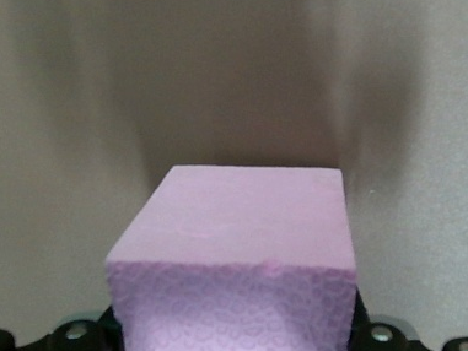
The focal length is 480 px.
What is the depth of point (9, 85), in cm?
18.5
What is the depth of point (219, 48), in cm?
16.5
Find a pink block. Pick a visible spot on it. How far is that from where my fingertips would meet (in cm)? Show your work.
Where the fingertips would meet: pixel (246, 304), depth ≈ 16.4 cm
Pink block: pixel (232, 281), depth ≈ 11.1 cm
Forward = object depth - fingertip depth = 11.1 - 16.4 = -5.3 cm
Right of the fingertips ≈ 0.0 cm
Down from the fingertips ≈ -2.5 cm
Total distance = sqrt(forward^2 + right^2 + down^2) = sqrt((-5.3)^2 + 0.0^2 + (-2.5)^2) = 5.9 cm
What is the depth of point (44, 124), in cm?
18.7
